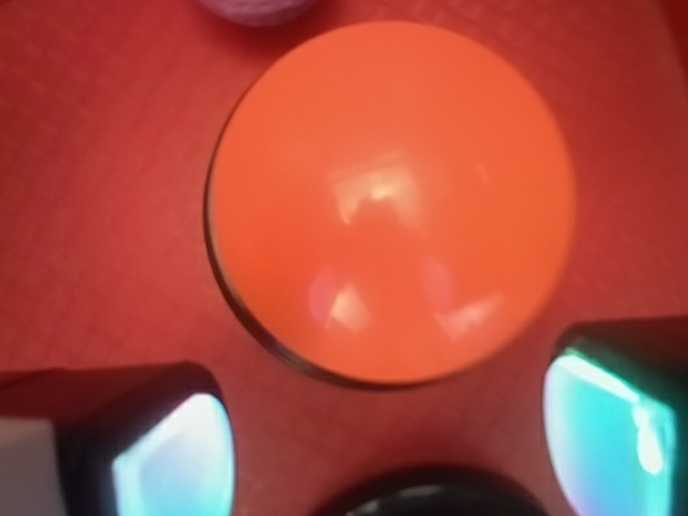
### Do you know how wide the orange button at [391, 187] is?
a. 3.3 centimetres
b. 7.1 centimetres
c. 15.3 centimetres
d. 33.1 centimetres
b

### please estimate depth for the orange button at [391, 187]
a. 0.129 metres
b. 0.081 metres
b

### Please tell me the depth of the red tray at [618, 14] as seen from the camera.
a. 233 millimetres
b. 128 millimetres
b

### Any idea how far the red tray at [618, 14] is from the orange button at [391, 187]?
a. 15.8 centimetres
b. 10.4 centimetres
b

